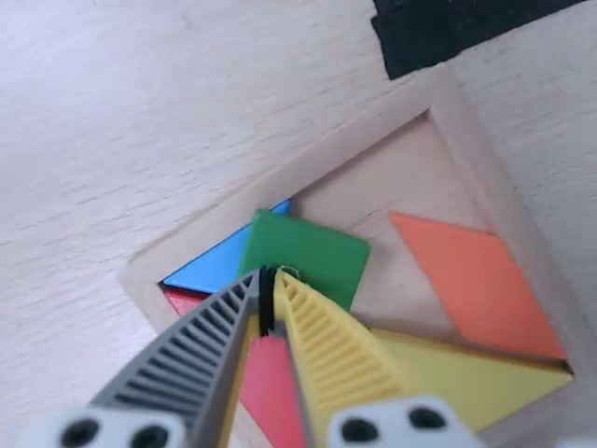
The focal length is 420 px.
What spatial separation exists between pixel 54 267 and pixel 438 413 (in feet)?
0.414

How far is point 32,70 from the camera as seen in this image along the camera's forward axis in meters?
0.131

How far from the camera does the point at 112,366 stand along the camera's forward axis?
0.491 feet

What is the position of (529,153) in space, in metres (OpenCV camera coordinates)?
(0.076, -0.020, 0.134)

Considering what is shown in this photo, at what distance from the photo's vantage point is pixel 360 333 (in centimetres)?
9.7

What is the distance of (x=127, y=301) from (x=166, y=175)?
4.6cm

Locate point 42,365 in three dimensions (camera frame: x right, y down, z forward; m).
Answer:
(-0.087, 0.052, 0.150)

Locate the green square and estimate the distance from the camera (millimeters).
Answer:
(304, 258), 131 millimeters

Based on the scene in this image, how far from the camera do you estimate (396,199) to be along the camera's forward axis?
136 millimetres

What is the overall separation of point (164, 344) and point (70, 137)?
79mm

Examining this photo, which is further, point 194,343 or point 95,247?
point 95,247

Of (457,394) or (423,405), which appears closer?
(423,405)

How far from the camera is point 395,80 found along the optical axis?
0.426ft

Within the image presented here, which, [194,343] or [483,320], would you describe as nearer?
[194,343]

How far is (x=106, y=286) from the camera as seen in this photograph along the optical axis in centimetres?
14.4

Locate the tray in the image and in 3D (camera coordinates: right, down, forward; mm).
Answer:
(354, 143), at (21, -23, 132)

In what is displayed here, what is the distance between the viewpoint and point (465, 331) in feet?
0.463

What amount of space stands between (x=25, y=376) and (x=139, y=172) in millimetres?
86

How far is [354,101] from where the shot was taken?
13.1 centimetres
